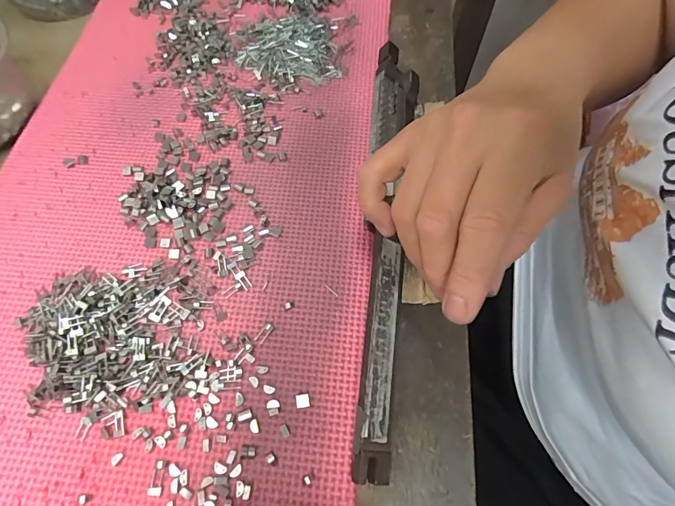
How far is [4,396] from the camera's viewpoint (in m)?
0.215

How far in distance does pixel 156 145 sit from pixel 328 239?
0.151m

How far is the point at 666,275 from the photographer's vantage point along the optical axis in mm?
199

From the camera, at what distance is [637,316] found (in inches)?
8.04

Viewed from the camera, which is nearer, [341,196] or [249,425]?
[249,425]

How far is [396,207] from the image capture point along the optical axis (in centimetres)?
19.1

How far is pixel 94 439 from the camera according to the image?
204mm

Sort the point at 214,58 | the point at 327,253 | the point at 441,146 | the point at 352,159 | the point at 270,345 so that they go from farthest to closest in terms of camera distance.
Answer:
the point at 214,58
the point at 352,159
the point at 327,253
the point at 270,345
the point at 441,146

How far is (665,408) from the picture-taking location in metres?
0.196

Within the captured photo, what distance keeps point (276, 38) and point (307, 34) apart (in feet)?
0.086

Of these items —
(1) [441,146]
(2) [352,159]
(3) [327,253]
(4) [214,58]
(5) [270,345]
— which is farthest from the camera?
(4) [214,58]

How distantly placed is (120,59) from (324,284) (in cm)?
27.3

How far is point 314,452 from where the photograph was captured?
20.1cm

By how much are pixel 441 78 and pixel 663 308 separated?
0.802 ft

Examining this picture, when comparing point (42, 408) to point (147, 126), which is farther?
point (147, 126)

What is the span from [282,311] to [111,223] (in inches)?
5.26

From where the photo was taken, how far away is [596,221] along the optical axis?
0.241 metres

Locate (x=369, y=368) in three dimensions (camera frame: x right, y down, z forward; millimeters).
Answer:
(17, 61, 212)

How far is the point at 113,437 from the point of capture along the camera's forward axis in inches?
8.04

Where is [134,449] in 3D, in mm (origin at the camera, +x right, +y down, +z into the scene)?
(-103, 99, 202)

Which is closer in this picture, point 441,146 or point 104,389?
point 441,146

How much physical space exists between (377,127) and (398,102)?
0.033 m

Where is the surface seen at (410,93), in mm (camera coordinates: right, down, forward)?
(57, -125, 313)
